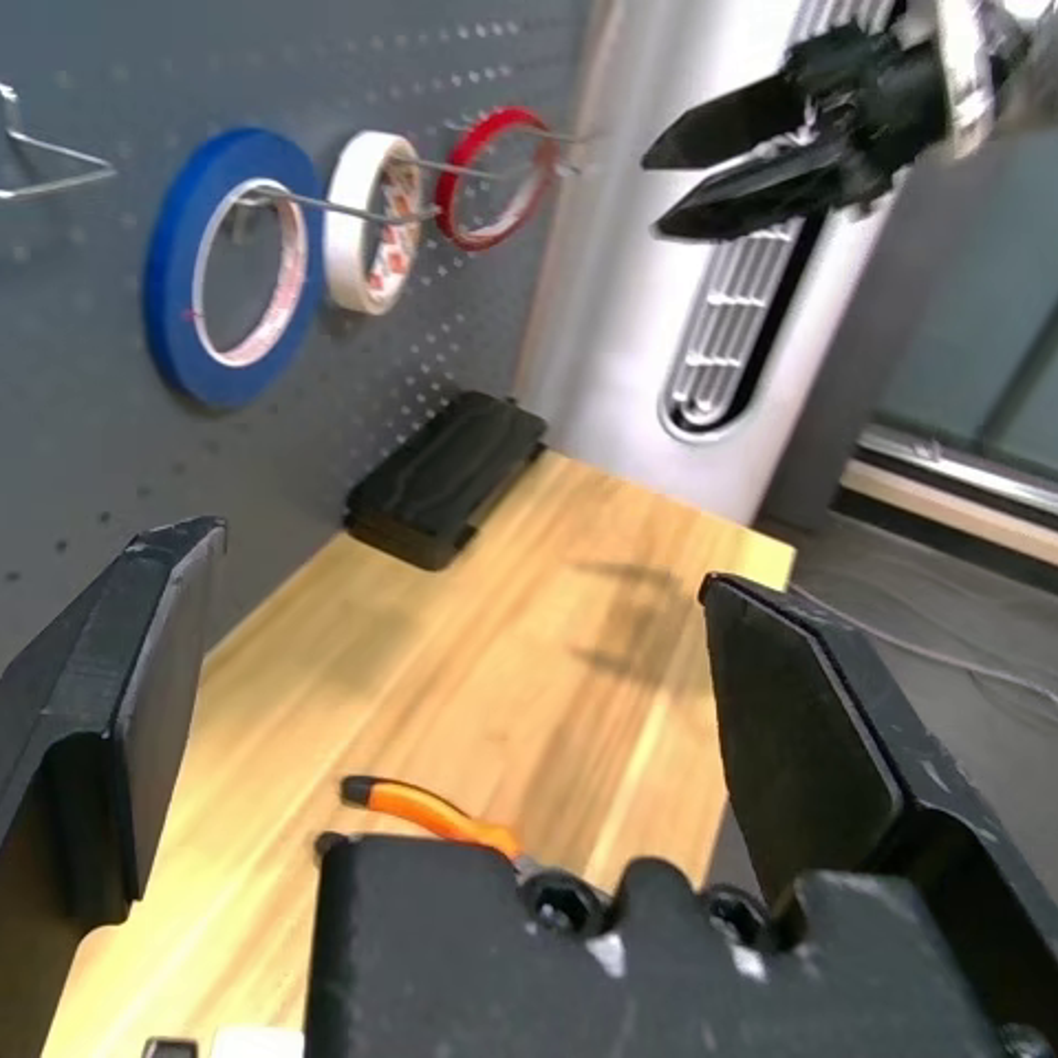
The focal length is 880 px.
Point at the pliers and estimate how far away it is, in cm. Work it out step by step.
Location: (430, 810)
Edge pixels: (343, 782), (518, 842)
Size in the image = sqrt((518 - 343)^2 + (842 - 782)^2) = 185 px
Real size: about 9.1 cm
Distance from the camera = focal length * real size / size in the image = 880 * 9.1 / 185 = 43.3 cm
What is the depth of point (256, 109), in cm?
35.0
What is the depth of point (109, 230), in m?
0.302
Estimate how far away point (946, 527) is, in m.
1.869
